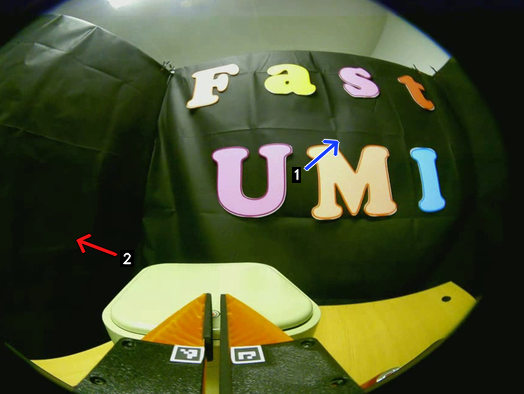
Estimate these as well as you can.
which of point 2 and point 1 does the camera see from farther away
point 1
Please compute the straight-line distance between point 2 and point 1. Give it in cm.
101.1
